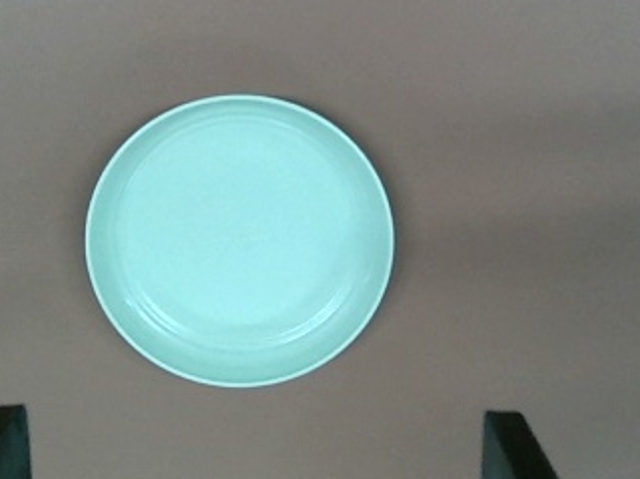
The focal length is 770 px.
Operator: Find the distance between the point at (375, 128) and the camera. Answer in mm. Roughly is fine.
Robot: It's roughly 508mm from the lens.
Operator: What depth does the camera see the point at (284, 390) at in mm? Roughly is fine.
Robot: 565mm from the camera.
Operator: The point at (192, 94) and the point at (375, 128): distance in mm? Roughly is fine.
Robot: Straight line: 122mm.
Operator: how far the point at (527, 74) from the point at (284, 390)
Answer in mm. Roughly is fine.
Robot: 276mm
Operator: How far into the scene is the point at (228, 312), counting from the camera in mm? Roughly is fine.
Robot: Looks like 539mm.
Operator: What is the distance between the point at (449, 150) and the point at (16, 286), measured point to point in mm? Roughly is fine.
Robot: Roughly 308mm in a straight line.
Operator: The point at (192, 94) — depth in mm? Roughly is fine.
Robot: It's roughly 495mm from the lens.
